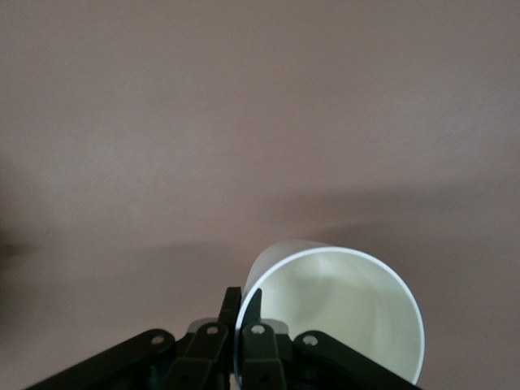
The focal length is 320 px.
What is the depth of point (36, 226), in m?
0.306
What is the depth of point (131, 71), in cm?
30.0
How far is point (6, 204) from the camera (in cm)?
30.4
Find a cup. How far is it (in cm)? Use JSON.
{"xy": [338, 292], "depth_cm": 20.3}
